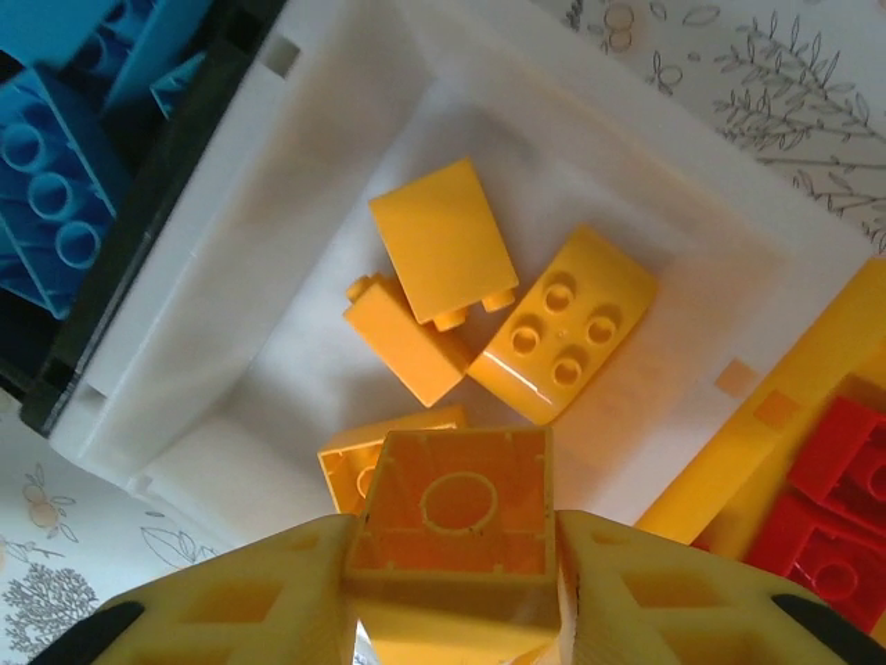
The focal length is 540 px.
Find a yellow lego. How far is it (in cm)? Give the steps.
Location: (438, 229)
Edge pixels: (418, 180), (470, 304)
Apparent size = sqrt((470 - 418)**2 + (304 - 180)**2) = 134 px
Actual size ~ 3.8 cm
Distance from the camera = focal length * actual size / apparent size = 540 * 3.8 / 134 = 15.3 cm
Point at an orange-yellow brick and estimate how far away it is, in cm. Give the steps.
Location: (429, 359)
Edge pixels: (357, 282), (453, 385)
Apparent size = sqrt((453 - 357)**2 + (385 - 282)**2) = 141 px
Actual size ~ 4.5 cm
Distance from the camera = focal length * actual size / apparent size = 540 * 4.5 / 141 = 17.2 cm
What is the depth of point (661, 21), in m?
0.168
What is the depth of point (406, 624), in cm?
8.3
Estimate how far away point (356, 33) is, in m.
0.113
